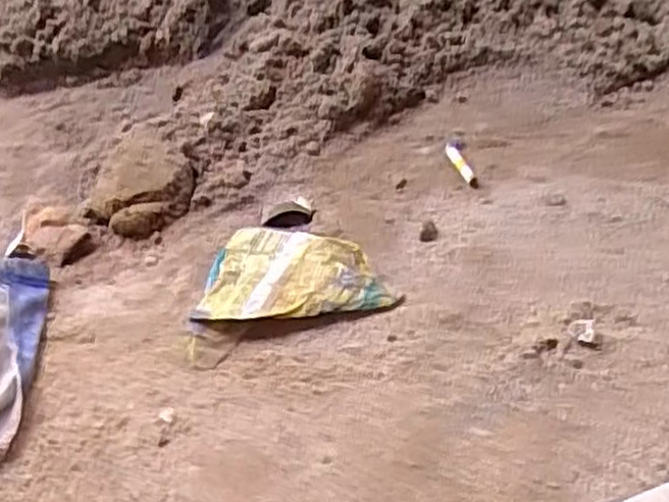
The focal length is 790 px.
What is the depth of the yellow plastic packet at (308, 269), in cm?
53.9
